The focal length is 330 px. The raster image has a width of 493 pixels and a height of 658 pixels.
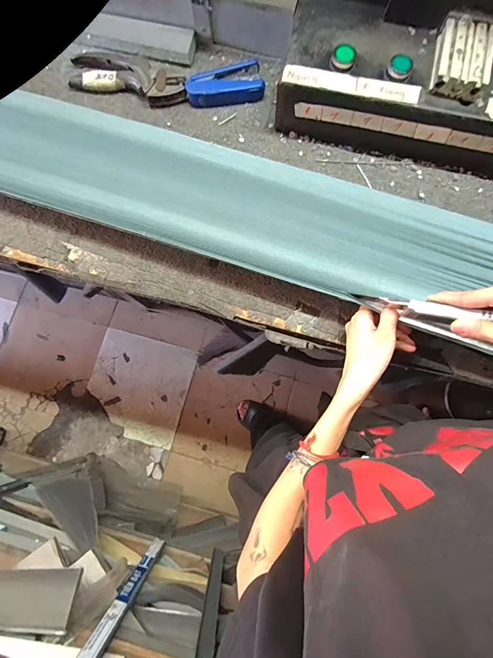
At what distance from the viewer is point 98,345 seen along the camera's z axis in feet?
4.454

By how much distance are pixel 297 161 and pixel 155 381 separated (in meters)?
1.060

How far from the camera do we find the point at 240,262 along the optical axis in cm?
41.5

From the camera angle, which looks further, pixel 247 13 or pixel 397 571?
pixel 247 13

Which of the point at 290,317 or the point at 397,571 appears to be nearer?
the point at 397,571

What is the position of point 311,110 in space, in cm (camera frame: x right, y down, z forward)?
(8.6, -29.0, 44.2)

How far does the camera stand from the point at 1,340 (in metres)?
1.358

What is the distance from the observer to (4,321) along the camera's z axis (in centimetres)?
137.4

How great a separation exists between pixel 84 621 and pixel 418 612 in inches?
22.83

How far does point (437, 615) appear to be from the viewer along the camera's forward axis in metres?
0.164

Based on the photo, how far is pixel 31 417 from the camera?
129.8 cm

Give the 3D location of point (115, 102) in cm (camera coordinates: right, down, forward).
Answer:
(-19.9, -34.4, 50.4)

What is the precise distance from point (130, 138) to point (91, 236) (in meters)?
0.142

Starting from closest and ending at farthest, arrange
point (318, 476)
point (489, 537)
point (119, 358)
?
point (489, 537) → point (318, 476) → point (119, 358)

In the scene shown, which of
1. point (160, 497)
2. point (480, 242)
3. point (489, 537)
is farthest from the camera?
point (160, 497)

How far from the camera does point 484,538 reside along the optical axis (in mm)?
185

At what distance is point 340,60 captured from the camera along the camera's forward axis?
409 mm

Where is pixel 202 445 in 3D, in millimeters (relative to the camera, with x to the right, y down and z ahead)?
(-171, 448, 1281)

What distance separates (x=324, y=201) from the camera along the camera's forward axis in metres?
0.420

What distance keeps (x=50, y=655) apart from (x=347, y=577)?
525 millimetres

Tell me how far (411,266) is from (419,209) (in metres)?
0.070

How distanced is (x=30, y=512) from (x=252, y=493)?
0.662 metres

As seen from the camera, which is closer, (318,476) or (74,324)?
(318,476)
